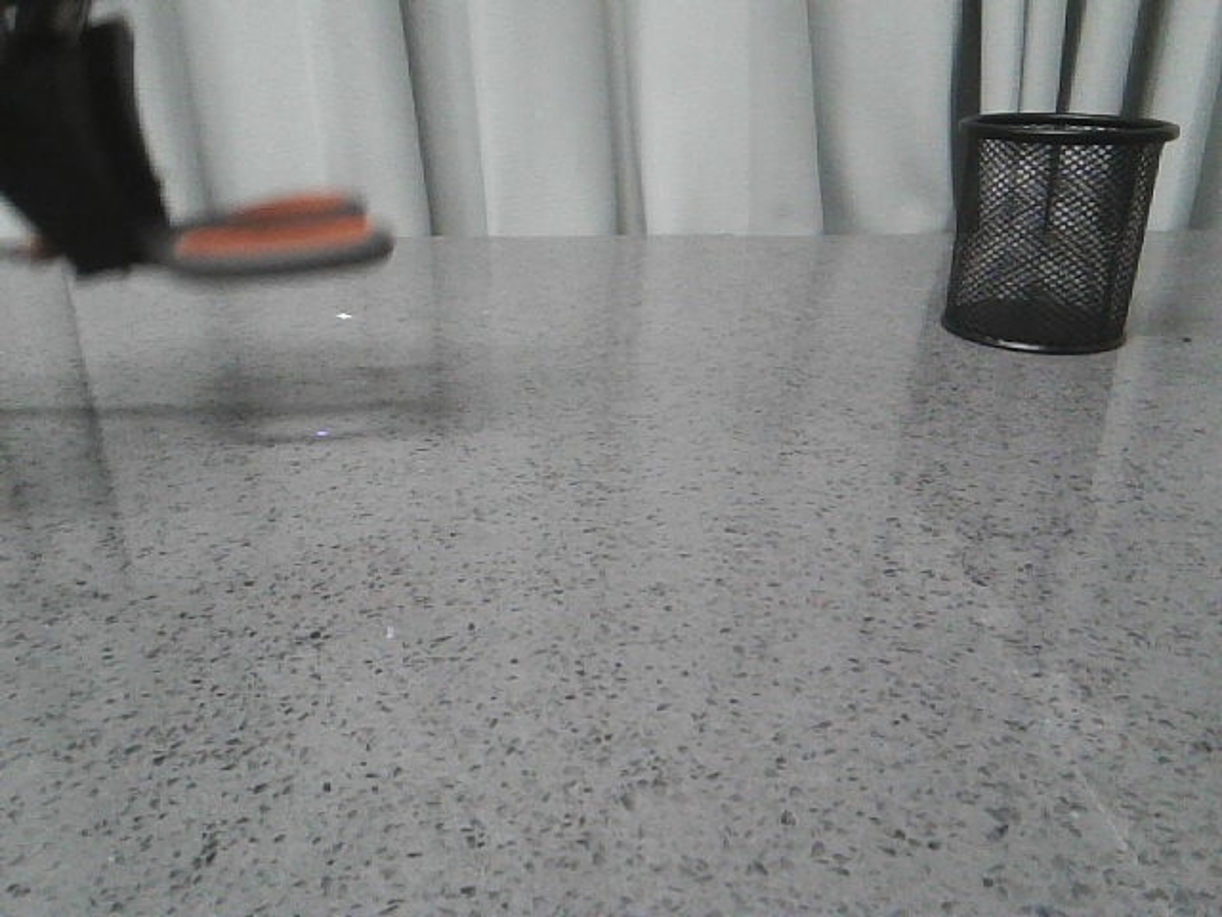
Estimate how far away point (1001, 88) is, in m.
0.649
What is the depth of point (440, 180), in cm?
70.5
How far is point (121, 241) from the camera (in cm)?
32.7
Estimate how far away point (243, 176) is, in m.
0.701
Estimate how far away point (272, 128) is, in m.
0.687
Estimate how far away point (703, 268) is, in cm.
68.4
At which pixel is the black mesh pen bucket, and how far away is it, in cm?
(1053, 268), 40.9 cm
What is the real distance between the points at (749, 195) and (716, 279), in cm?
6.3
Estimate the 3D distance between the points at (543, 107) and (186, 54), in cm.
25.8
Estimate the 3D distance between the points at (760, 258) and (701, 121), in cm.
10.4
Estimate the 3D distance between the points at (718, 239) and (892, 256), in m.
0.144
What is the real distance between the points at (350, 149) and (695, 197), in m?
0.242
